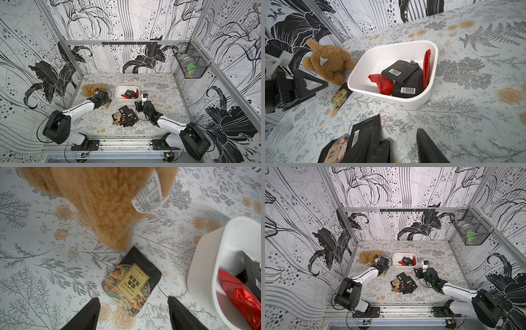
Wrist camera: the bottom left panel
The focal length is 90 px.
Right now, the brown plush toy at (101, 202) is 9.1 cm from the gripper tips.
